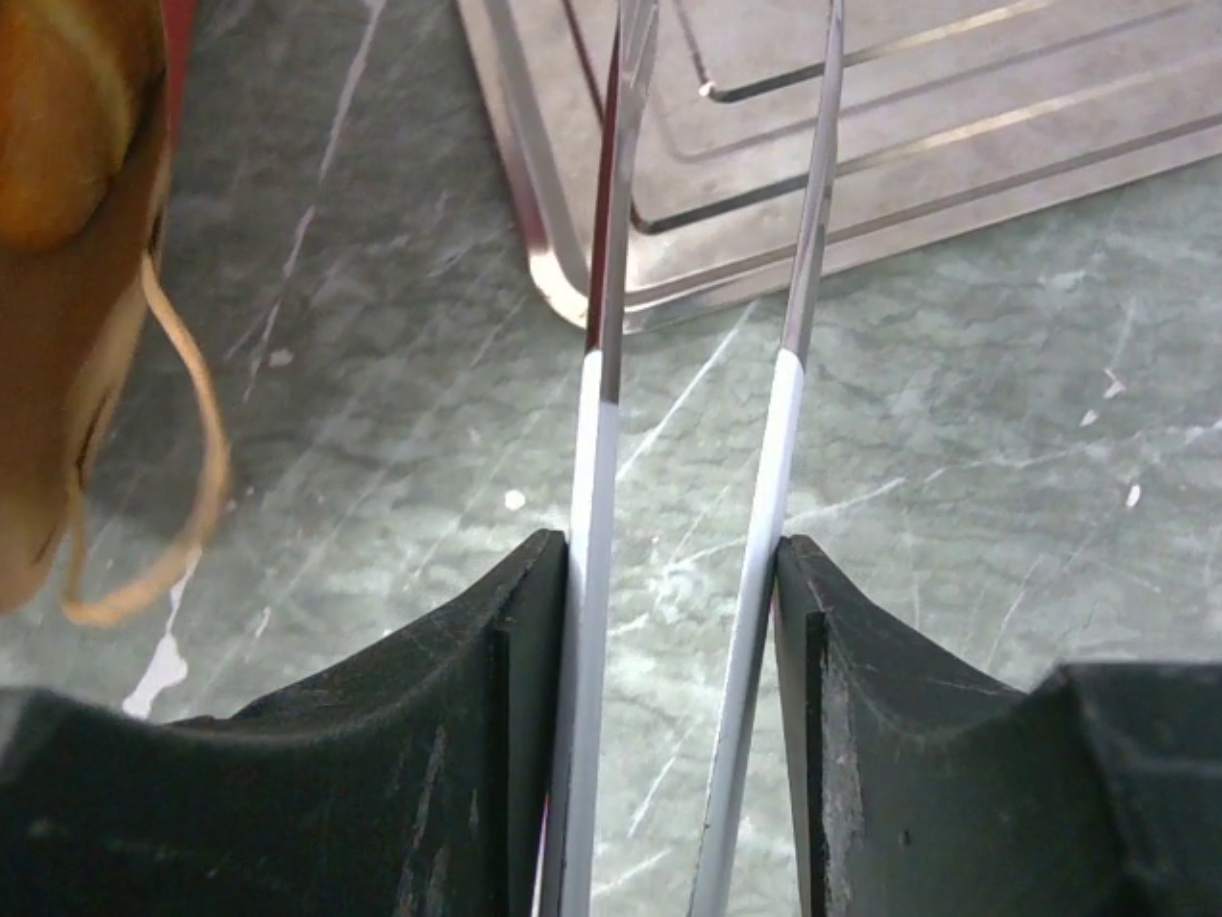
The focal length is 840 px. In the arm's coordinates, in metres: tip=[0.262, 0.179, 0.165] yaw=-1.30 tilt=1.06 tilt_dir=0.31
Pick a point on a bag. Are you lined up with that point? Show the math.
Bag: at (10, 325)
Where the gripper would land, going straight down: (721, 586)
Error right in the picture ≈ -0.263 m
Error up in the picture ≈ 0.094 m
Picture right, in the arm's axes = (cos(yaw), sin(yaw)) = (cos(-1.30), sin(-1.30)) = (0.267, -0.964)
Picture up, in the arm's axes = (-sin(yaw), cos(yaw)) = (0.964, 0.267)
Move = error right · picture right + error up · picture up = -0.263 · (0.267, -0.964) + 0.094 · (0.964, 0.267) = (0.020, 0.279) m
New position = tip + move = (0.262, 0.179) + (0.020, 0.279) = (0.282, 0.458) m
Distance to move = √(0.020² + 0.279²) = 0.280 m
Lined up (within 0.02 m)? 0.280 ≥ 0.02, so no
